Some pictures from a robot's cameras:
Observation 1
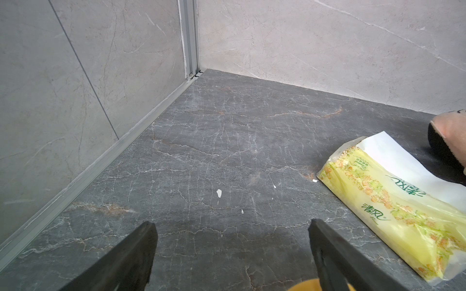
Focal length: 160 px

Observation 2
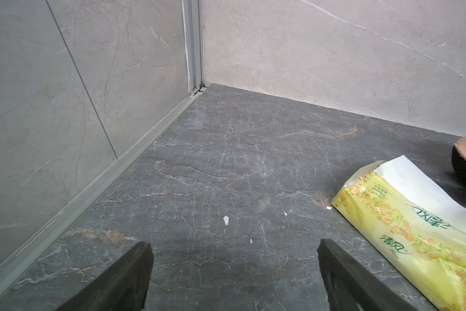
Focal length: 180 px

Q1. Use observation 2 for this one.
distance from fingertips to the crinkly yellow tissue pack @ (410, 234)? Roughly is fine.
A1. 17 centimetres

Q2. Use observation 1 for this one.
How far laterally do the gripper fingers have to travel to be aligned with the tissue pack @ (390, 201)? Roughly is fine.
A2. 15 centimetres to the right

